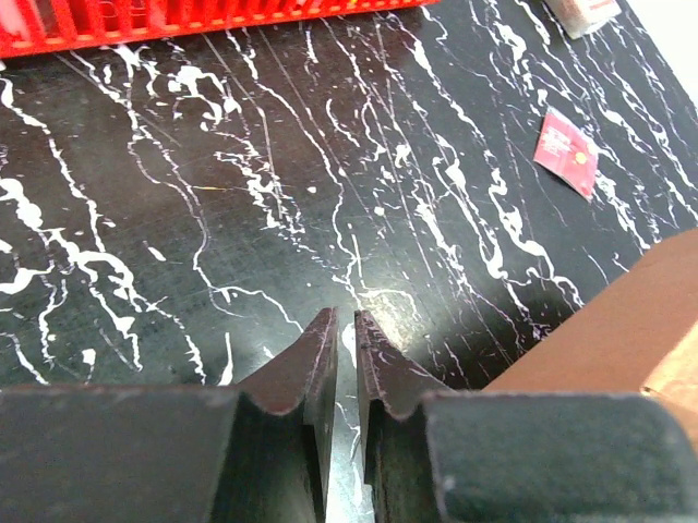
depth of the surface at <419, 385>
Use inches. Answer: About 3.3in.
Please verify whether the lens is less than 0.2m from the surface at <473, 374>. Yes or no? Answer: No
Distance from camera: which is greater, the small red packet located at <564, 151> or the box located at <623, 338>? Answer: The farther one is the small red packet.
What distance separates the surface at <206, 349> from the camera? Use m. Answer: 0.223m, roughly.
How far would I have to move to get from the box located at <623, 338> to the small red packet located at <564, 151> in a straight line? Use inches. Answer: 10.3in or so.
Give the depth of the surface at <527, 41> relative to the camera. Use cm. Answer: That's 42.2cm.
